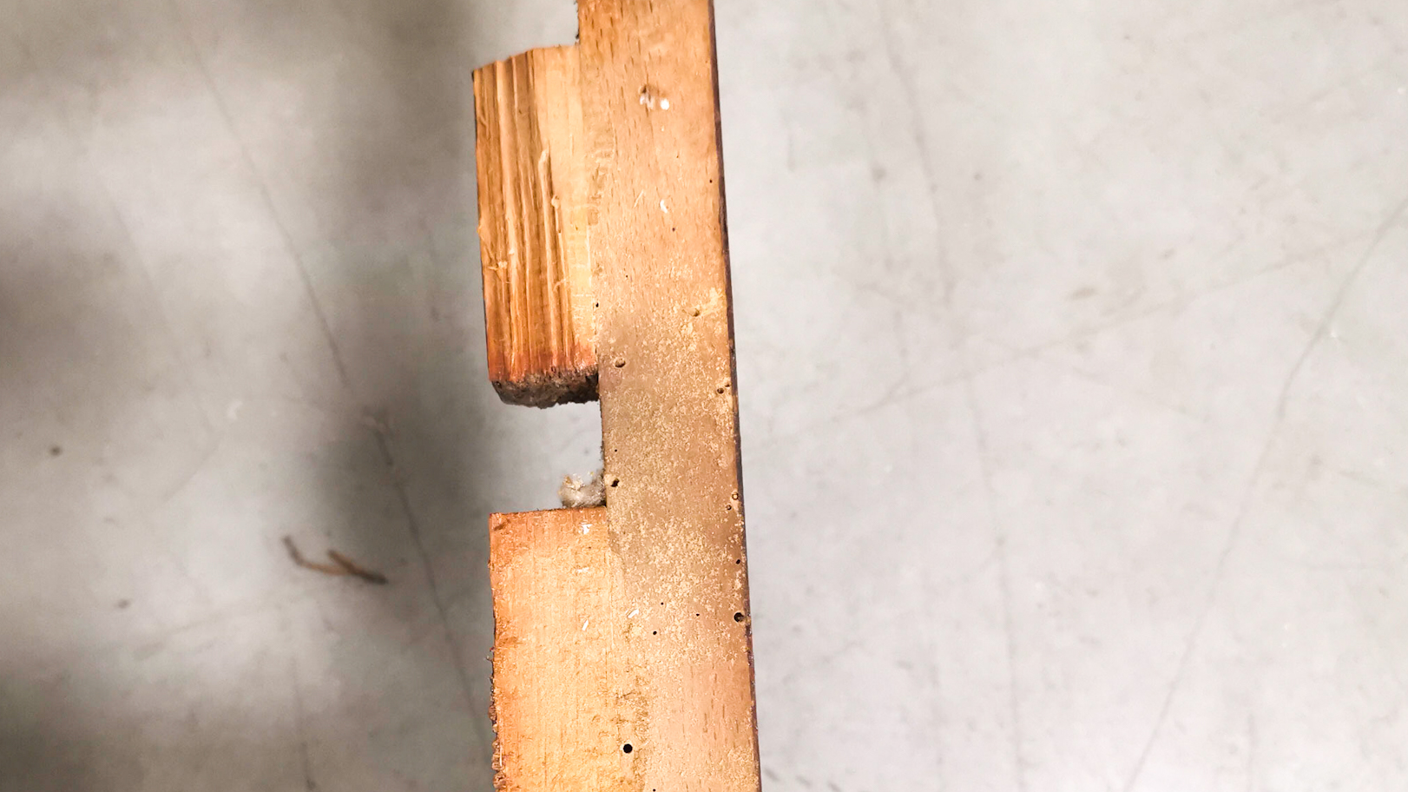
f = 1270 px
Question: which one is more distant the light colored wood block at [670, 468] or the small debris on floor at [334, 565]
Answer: small debris on floor

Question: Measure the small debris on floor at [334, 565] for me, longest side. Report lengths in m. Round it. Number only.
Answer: 0.03

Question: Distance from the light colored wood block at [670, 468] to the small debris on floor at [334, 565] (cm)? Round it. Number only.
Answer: 16

